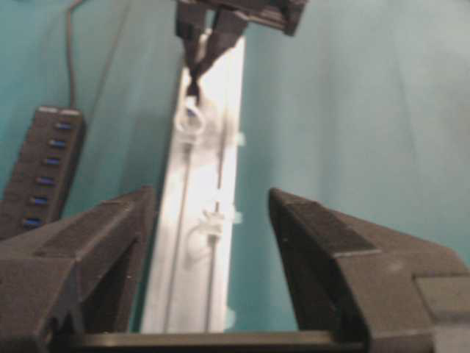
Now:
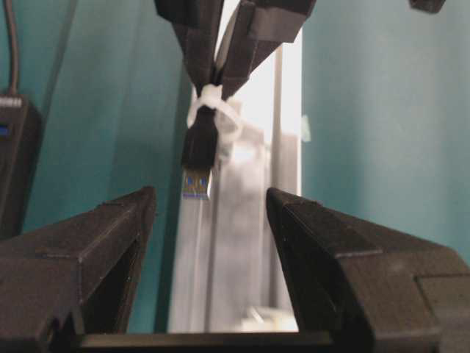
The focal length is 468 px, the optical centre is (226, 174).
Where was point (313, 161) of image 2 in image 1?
[244, 156]
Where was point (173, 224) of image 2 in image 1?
[162, 182]
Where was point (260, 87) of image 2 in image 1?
[215, 113]
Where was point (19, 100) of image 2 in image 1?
[78, 112]
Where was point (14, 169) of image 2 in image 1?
[74, 146]
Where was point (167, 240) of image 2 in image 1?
[158, 190]
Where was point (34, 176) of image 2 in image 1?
[82, 154]
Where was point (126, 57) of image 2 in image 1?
[139, 97]
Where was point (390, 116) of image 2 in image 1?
[289, 137]
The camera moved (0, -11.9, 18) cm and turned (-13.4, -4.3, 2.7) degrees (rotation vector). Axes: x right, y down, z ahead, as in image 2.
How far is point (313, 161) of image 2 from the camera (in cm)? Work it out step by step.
In image 1: (244, 156)
Lens distortion: small
Without the rotation = (244, 156) rotated by (13.4, 4.3, -2.7) degrees = (277, 41)
Disparity in y = 41 - 161 = -120 px
Pixels from centre = 41 - 174 = -133 px
Depth = (focal length * move down - pixels from centre * move ahead) / disparity = (468 * (-11.9) - (-133) * 18) / (-120) = (-5569.2 - (-2394)) / (-120) = -3175.2 / (-120) = 26.5 cm
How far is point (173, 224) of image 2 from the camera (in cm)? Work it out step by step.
In image 1: (162, 182)
Lens distortion: small
Without the rotation = (162, 182) rotated by (13.4, 4.3, -2.7) degrees = (194, 74)
Disparity in y = 74 - 224 = -150 px
Pixels from centre = 74 - 174 = -100 px
Depth = (focal length * move down - pixels from centre * move ahead) / disparity = (468 * (-11.9) - (-100) * 18) / (-150) = (-5569.2 - (-1800)) / (-150) = -3769.2 / (-150) = 25.1 cm
